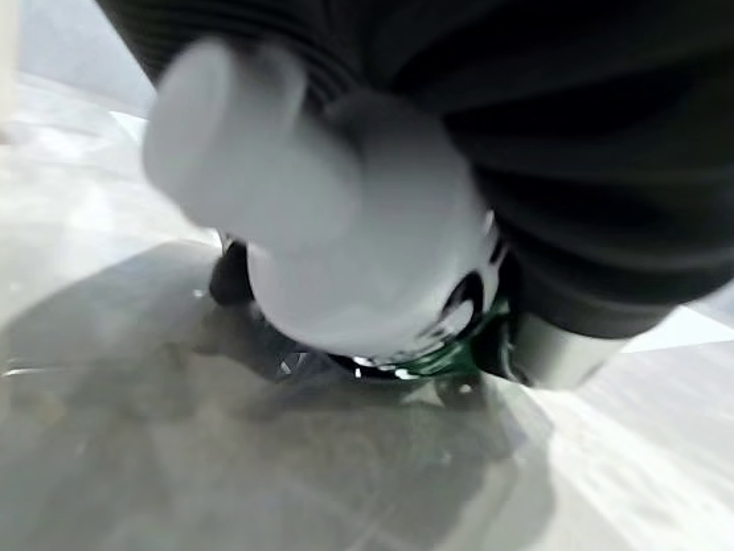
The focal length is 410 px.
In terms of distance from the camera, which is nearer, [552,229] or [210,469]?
[552,229]

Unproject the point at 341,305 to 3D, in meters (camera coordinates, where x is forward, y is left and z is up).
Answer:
(0.084, 0.005, -0.006)

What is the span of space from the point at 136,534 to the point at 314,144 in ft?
0.313

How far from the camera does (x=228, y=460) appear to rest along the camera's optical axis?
117mm

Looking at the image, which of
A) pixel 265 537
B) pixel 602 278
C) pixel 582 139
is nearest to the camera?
pixel 582 139

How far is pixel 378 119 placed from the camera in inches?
2.83

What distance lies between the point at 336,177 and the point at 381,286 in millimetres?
23

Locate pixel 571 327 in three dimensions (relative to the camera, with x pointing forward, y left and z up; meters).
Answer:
(0.096, -0.047, -0.012)

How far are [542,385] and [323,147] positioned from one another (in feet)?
0.321

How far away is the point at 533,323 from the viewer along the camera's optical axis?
0.109 m

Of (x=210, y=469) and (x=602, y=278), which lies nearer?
(x=602, y=278)

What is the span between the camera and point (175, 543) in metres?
0.092

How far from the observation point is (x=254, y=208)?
0.068 m

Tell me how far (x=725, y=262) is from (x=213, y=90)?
74mm

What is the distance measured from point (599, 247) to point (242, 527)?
10.3cm

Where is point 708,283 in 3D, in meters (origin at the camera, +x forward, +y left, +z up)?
(0.070, -0.056, -0.001)

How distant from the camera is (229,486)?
110 mm

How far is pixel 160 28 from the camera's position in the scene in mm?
65

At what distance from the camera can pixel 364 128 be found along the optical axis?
7.1 centimetres

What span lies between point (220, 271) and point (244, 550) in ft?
0.268

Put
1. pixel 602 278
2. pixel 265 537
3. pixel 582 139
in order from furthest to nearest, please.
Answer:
pixel 265 537 > pixel 602 278 > pixel 582 139

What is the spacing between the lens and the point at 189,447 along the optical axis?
0.116m

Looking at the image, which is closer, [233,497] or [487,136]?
[487,136]
